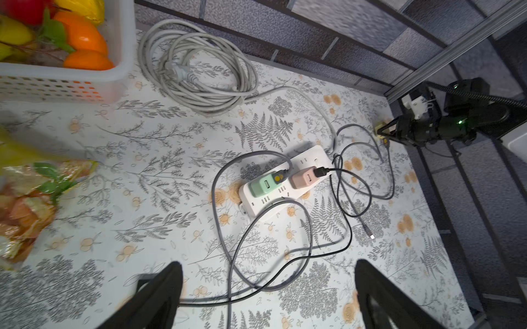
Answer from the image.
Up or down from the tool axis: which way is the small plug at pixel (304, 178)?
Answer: down
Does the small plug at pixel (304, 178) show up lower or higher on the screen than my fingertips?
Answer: higher
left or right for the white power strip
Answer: right
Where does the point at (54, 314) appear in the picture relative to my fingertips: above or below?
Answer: below
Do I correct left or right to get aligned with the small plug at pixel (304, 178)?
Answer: right
